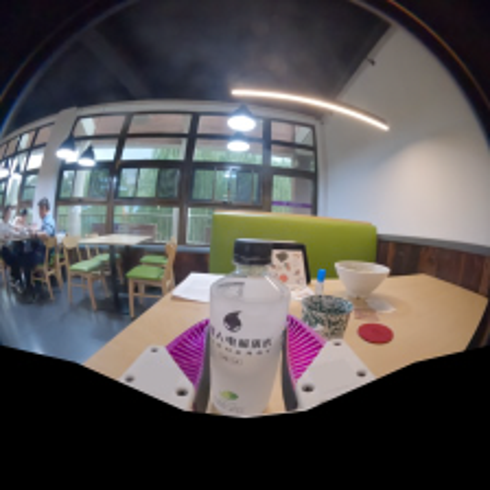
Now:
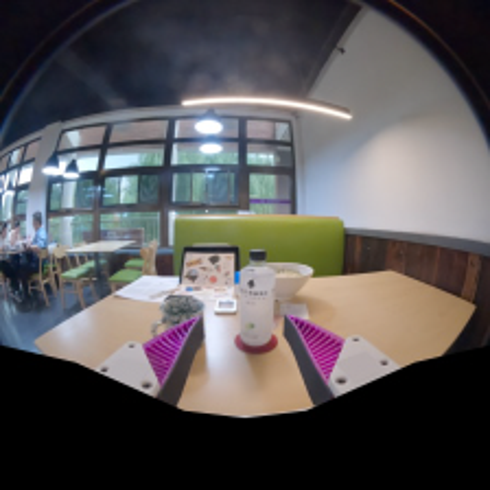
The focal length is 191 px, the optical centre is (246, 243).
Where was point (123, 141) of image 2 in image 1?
[142, 132]
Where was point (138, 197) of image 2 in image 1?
[156, 192]
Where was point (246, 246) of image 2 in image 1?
hidden
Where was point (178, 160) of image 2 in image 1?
[198, 156]
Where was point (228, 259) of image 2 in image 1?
[296, 257]
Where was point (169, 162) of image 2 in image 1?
[191, 158]
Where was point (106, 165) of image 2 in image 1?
[123, 155]
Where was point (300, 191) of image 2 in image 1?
[322, 196]
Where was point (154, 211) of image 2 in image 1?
[171, 206]
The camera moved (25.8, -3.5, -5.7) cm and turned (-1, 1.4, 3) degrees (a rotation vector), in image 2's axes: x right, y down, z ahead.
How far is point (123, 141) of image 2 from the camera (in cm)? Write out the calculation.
Match in image 1: (142, 132)
Lens distortion: too large to triangulate
Depth ≈ 253.8 cm
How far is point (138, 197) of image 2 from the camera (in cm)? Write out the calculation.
Match in image 1: (156, 192)
Lens distortion: too large to triangulate
Depth ≈ 285.5 cm
